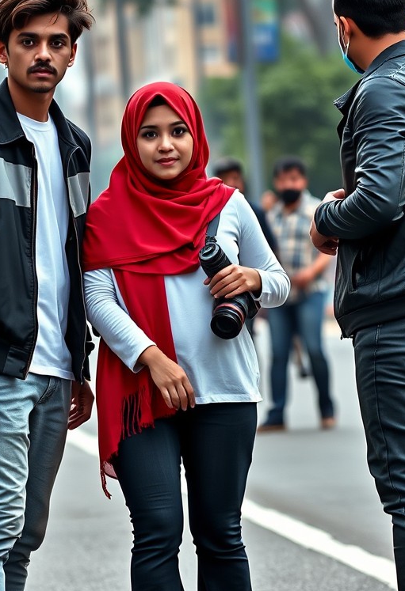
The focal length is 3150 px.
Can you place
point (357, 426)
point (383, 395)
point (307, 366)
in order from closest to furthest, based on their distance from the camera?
point (383, 395) < point (357, 426) < point (307, 366)

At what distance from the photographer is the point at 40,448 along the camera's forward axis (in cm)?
884

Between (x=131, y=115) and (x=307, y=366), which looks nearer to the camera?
(x=131, y=115)

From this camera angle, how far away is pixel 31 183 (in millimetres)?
8738

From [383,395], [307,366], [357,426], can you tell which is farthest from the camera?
[307,366]

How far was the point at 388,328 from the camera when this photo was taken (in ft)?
28.0

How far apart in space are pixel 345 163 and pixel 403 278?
45 centimetres

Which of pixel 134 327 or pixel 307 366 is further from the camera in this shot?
pixel 307 366

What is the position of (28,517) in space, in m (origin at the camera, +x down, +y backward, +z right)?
(0.62, -8.85, -0.49)

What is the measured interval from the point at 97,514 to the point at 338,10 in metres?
8.48

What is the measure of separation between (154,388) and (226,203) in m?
0.62

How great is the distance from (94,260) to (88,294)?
10 centimetres

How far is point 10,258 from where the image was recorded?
860 centimetres

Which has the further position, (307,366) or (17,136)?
(307,366)

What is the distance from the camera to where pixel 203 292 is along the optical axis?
8.85 m

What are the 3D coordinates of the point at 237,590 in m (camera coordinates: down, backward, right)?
(0.83, -8.87, 0.10)

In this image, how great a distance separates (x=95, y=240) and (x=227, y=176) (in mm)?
13836

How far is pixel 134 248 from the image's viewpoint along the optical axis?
8.80 meters

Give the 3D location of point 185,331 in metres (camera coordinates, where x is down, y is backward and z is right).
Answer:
(0.10, -8.81, -0.05)

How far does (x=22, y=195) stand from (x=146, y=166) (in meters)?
0.37

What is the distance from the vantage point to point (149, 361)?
8622mm

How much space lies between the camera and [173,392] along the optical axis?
28.1 ft

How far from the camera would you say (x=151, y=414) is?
872 centimetres
